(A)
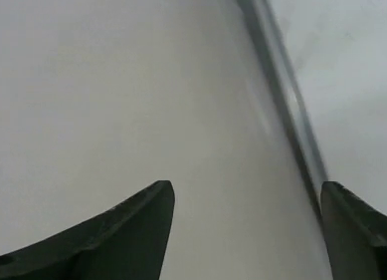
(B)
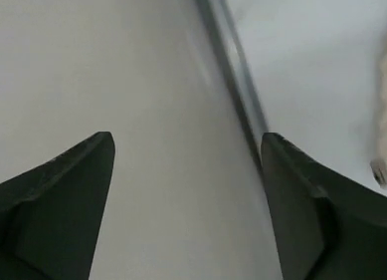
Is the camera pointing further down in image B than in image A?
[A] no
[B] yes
B

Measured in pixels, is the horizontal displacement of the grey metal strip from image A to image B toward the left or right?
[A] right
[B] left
B

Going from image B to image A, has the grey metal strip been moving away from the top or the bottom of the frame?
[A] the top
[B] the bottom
A

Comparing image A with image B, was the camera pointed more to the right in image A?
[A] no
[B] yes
A

